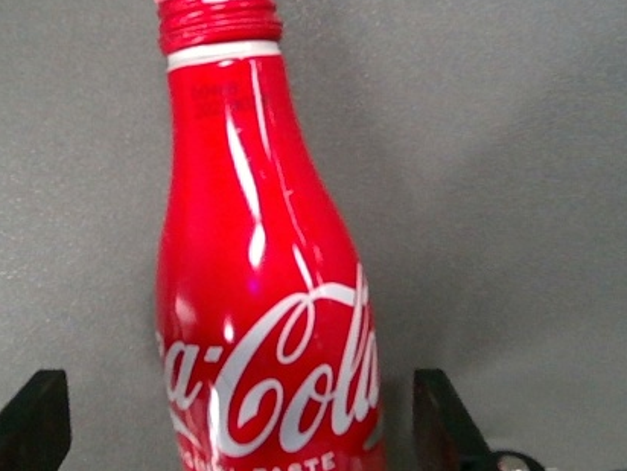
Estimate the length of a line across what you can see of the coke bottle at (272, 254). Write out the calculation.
Physical size ≈ 4.6 cm
Endpoints: (158, 266), (353, 247)
Apparent size = sqrt((353 - 158)^2 + (266 - 247)^2) = 196 px
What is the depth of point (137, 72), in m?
0.164
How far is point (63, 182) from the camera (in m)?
0.168
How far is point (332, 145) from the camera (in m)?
0.163
